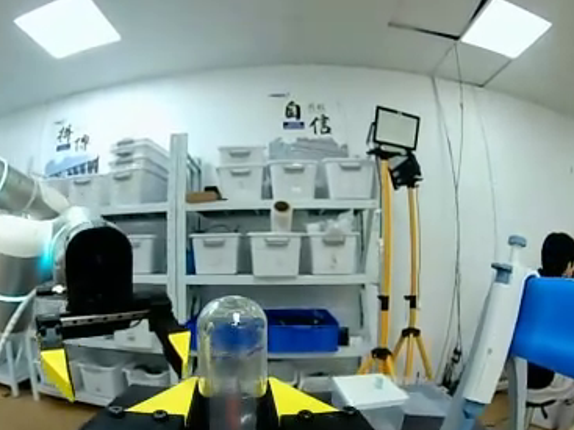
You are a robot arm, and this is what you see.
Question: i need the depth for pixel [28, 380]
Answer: Approx. 182.6 centimeters.

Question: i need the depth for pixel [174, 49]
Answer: Approx. 223.2 centimeters.

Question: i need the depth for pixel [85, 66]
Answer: Approx. 218.8 centimeters.

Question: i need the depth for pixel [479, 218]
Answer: Approx. 239.9 centimeters.

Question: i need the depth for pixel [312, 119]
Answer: Approx. 248.9 centimeters.

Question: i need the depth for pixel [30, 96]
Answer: Approx. 235.9 centimeters.

